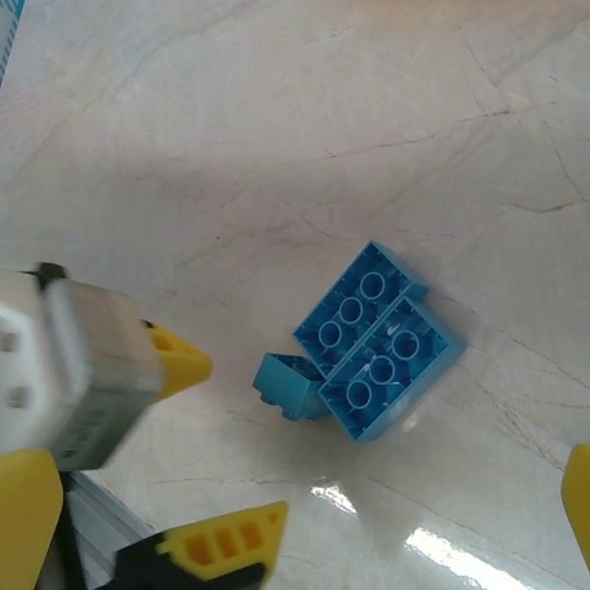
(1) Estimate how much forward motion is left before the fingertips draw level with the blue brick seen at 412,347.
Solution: 12.0 cm
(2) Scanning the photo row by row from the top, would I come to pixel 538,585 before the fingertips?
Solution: no
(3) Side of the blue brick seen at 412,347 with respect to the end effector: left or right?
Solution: right
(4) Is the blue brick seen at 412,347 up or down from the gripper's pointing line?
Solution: down
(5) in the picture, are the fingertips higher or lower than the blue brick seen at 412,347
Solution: lower
